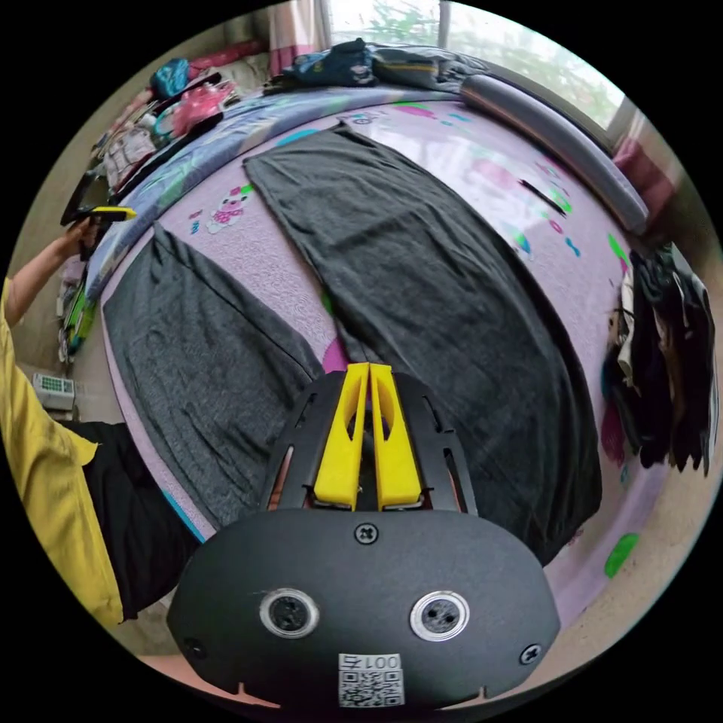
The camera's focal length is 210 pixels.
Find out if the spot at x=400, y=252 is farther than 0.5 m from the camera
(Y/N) N
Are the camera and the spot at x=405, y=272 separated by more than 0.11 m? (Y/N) Y
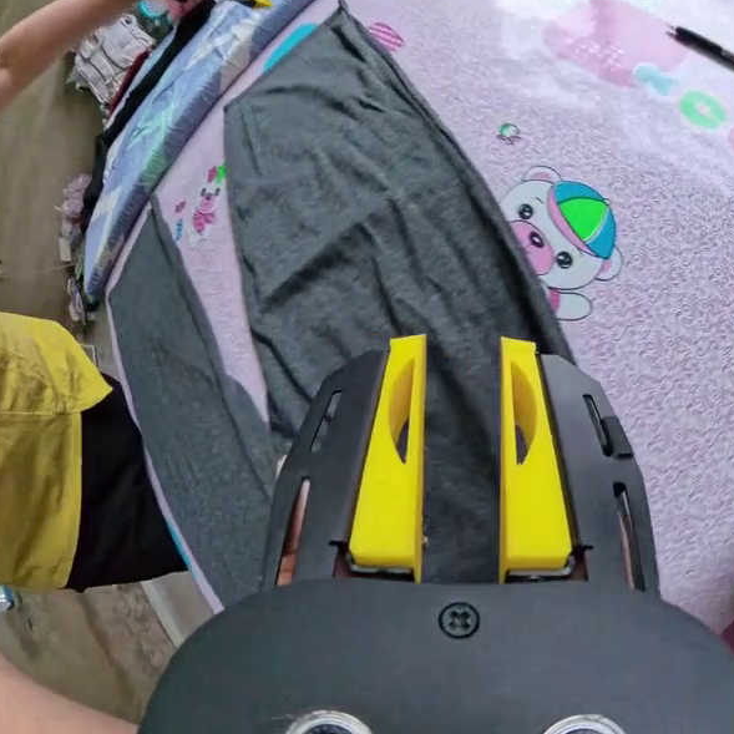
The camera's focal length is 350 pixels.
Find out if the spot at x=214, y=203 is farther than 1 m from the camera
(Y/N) N
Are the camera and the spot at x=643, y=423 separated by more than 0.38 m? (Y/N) N
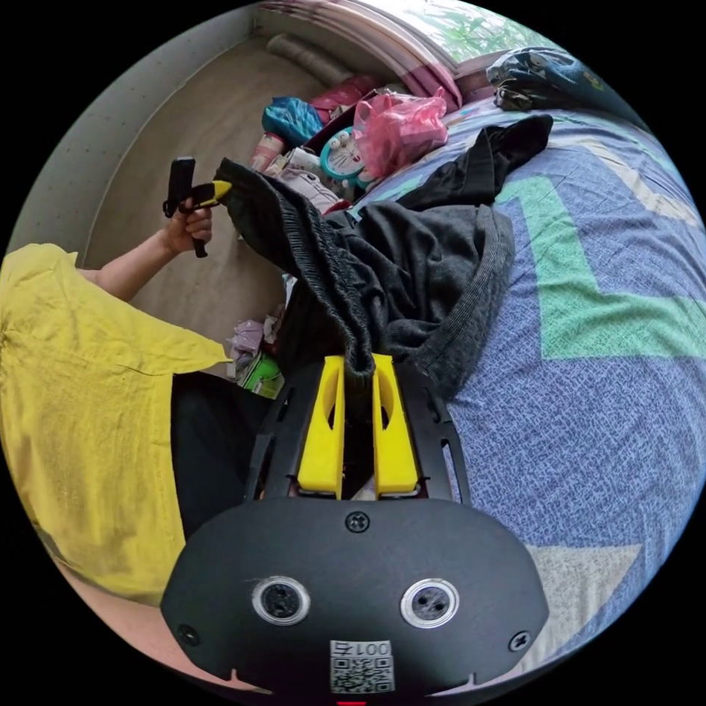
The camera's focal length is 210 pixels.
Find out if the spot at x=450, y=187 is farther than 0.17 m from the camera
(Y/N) Y
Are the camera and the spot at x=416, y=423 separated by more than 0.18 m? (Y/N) N
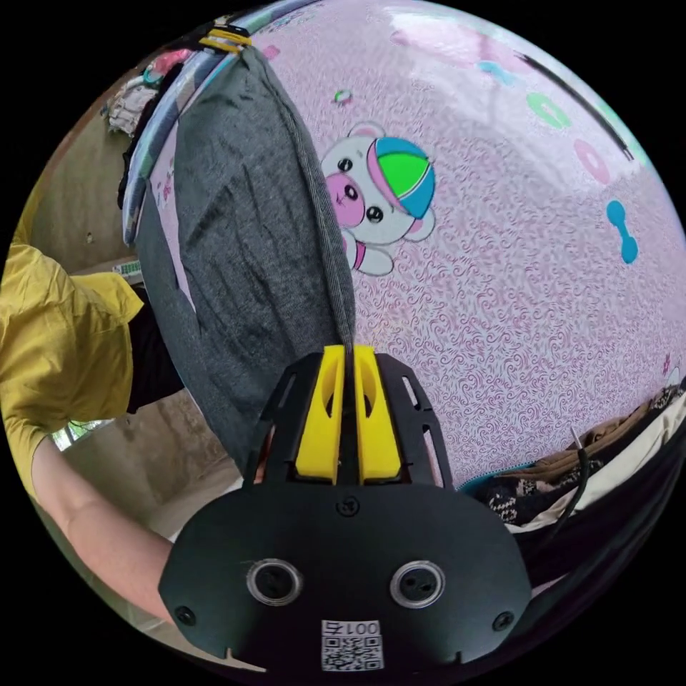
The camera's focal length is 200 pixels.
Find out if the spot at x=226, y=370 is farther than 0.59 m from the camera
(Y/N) N
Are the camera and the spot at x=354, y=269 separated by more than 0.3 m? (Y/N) N
